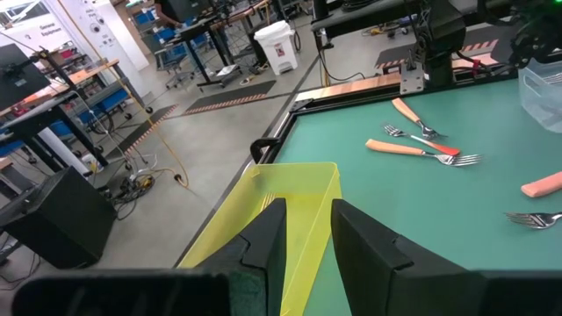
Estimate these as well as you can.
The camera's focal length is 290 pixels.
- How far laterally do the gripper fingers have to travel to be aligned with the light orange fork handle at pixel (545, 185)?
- right 319 millimetres
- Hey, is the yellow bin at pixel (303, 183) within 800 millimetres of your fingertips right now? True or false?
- true
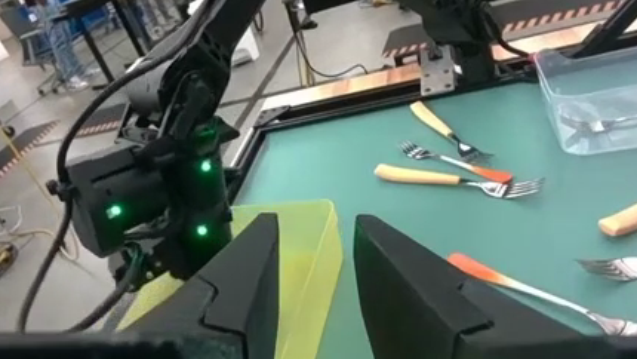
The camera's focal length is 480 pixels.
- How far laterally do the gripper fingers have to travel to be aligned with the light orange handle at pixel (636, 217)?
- right 313 millimetres
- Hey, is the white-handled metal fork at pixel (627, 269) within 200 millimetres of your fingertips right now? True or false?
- false
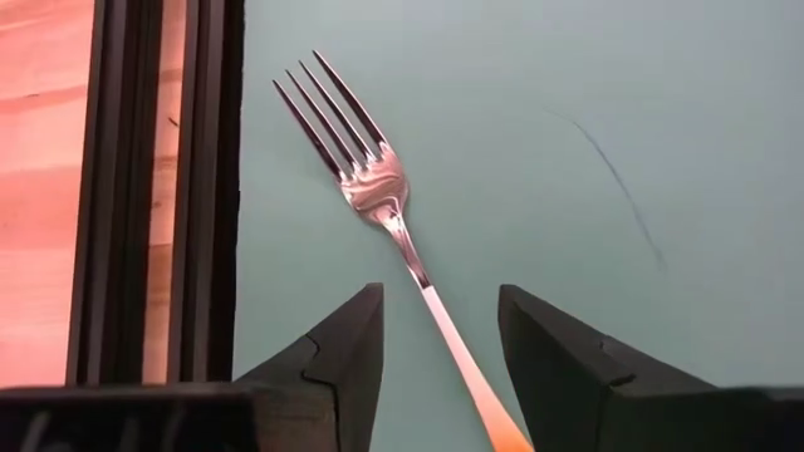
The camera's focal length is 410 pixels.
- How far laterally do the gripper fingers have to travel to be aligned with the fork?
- left 23 millimetres
